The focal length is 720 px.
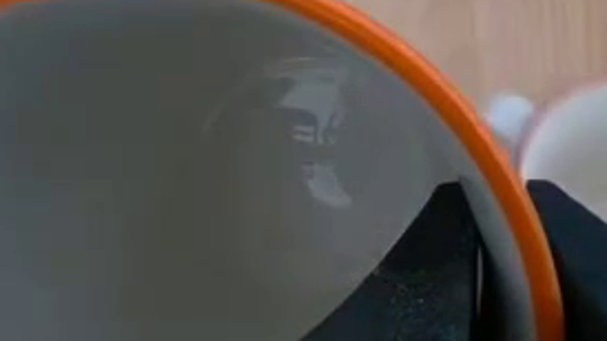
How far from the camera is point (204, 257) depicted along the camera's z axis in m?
0.134

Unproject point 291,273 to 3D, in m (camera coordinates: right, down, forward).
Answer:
(-0.002, 0.018, 0.137)

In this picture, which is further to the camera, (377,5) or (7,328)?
(377,5)

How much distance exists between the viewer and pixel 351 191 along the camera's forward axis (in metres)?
0.130

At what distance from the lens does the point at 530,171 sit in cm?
25.4

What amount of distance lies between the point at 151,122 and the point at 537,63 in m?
0.319

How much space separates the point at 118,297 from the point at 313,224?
0.111ft

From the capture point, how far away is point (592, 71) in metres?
0.376

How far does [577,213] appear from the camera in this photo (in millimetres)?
88

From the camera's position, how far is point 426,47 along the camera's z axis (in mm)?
418

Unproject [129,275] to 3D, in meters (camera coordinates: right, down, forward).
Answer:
(-0.028, 0.017, 0.127)

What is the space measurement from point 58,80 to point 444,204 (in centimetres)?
5.3

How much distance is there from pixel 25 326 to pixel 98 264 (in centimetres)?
1.3

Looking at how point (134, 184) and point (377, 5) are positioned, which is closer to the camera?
point (134, 184)

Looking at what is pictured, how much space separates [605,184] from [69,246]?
21.4cm

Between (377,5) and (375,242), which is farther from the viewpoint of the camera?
(377,5)

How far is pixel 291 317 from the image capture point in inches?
5.41

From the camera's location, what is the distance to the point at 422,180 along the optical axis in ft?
0.396

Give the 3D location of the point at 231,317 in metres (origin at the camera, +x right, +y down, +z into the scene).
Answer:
(-0.012, 0.026, 0.135)

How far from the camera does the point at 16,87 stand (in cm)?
9.8
